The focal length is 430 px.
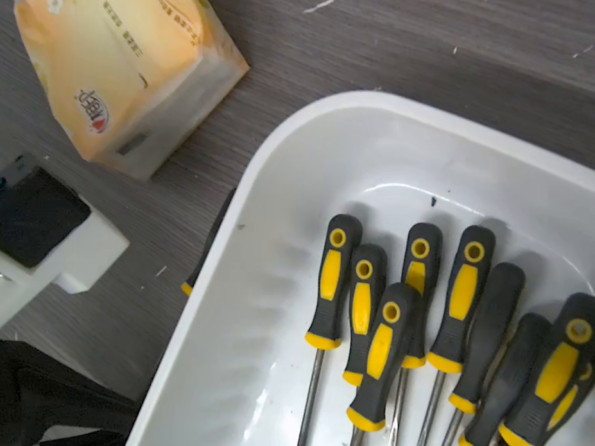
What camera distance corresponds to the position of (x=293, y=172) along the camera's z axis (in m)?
0.19

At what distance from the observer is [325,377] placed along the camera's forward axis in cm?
21.5

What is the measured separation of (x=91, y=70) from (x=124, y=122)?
0.04 metres

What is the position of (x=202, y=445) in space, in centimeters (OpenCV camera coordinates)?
(-4.2, 9.8, 21.3)

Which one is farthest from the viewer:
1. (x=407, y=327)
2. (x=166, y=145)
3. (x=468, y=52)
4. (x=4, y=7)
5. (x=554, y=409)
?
(x=4, y=7)

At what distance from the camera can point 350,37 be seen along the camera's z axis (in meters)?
0.24

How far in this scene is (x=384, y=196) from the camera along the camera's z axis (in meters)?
0.21

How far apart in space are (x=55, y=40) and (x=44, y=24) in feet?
0.05

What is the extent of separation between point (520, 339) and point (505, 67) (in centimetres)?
12.0

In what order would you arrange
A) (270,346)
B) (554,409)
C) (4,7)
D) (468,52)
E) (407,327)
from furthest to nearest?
(4,7) > (270,346) > (468,52) > (407,327) > (554,409)

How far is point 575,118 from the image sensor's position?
175 millimetres

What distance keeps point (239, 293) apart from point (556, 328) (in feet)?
0.43

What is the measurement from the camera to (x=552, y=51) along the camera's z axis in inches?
7.23

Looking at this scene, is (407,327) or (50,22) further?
(50,22)

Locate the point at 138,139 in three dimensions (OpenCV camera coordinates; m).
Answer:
(-0.084, -0.043, 0.264)

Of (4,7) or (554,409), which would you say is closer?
(554,409)

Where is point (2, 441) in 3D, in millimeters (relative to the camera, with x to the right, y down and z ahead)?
(-106, 77, 183)

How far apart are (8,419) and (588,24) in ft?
0.94

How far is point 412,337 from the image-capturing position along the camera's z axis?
18.0 centimetres

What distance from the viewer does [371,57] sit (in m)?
0.23

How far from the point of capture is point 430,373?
7.45 inches

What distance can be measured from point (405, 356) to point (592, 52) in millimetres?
153

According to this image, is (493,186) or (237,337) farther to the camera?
(237,337)
